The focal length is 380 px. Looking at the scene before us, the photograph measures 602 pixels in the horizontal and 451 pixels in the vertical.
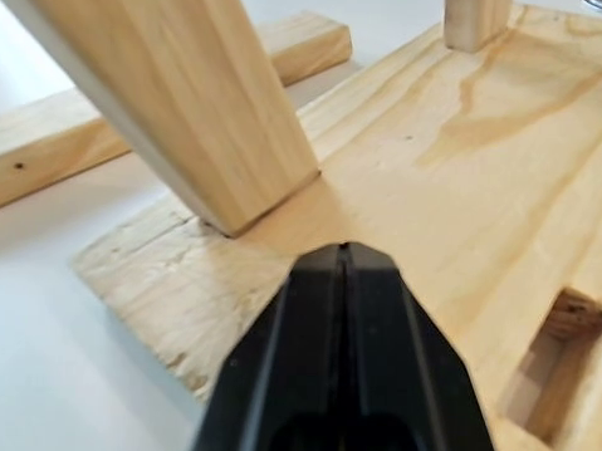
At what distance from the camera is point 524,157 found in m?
0.123

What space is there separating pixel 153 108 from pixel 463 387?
8.7 centimetres

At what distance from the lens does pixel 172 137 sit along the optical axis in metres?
0.098

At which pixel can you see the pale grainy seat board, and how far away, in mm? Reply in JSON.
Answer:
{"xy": [515, 163], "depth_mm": 122}

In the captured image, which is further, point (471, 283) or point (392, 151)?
point (392, 151)

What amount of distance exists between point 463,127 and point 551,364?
86mm

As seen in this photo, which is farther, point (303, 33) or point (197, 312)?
point (303, 33)

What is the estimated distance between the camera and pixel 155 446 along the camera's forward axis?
10.0 centimetres

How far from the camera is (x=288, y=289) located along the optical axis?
0.074 meters

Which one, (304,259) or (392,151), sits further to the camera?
(392,151)

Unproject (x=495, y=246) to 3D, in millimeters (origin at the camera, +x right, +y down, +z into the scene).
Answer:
(54, 6, 101)

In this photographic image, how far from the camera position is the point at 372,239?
0.354 feet

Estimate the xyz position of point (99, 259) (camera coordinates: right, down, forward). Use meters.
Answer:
(-0.057, 0.010, 0.114)

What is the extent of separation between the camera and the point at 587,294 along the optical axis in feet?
0.291

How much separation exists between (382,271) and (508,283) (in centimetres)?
3.8

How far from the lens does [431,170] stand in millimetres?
125

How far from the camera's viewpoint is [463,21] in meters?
0.174
